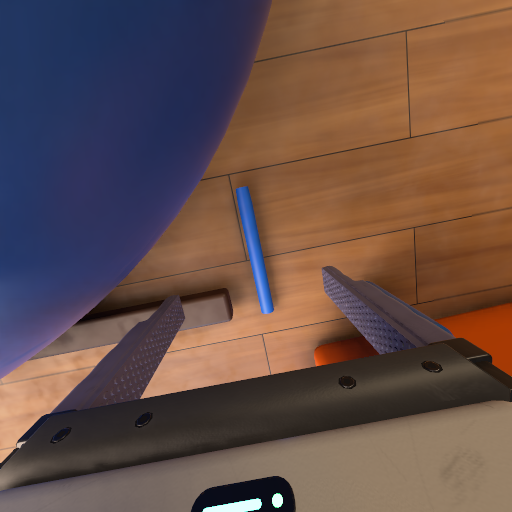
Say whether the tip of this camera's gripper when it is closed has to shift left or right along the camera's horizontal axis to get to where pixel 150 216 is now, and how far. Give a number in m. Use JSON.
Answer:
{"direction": "left", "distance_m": 0.041}

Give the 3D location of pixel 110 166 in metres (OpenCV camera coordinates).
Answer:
(-0.041, -0.025, 0.064)

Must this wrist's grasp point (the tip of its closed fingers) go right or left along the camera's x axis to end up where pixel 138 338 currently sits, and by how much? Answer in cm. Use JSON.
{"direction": "left", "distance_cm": 6.7}

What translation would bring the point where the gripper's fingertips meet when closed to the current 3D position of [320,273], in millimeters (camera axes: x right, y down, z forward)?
(83, -12, 74)

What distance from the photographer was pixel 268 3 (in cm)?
8.3

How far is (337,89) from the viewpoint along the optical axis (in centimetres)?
23.7

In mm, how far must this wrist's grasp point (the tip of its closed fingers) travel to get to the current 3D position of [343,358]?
144

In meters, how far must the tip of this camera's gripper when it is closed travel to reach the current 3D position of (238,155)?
0.150

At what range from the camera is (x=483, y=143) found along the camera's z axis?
0.253 meters

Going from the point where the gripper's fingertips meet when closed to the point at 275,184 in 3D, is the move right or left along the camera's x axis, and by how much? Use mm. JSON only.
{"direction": "right", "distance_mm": 25}

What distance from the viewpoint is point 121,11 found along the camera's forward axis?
0.149ft

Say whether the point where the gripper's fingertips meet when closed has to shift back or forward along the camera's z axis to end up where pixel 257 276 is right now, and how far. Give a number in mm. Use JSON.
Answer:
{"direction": "forward", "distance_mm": 57}

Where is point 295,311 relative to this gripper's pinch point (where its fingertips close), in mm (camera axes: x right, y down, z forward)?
(53, 37, 84)

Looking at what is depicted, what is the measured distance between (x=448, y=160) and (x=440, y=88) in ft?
0.244

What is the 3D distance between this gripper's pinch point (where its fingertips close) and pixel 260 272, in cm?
5.8

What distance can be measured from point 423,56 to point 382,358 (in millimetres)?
316

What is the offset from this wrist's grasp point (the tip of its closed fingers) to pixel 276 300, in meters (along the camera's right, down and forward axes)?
(0.029, 0.022, 0.080)

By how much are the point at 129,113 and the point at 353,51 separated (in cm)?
27.5

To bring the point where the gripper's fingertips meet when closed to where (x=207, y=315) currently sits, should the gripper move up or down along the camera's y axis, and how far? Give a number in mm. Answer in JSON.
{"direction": "down", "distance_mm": 31}

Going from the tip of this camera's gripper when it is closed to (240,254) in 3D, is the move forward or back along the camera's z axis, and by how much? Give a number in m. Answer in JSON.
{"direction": "forward", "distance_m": 0.066}
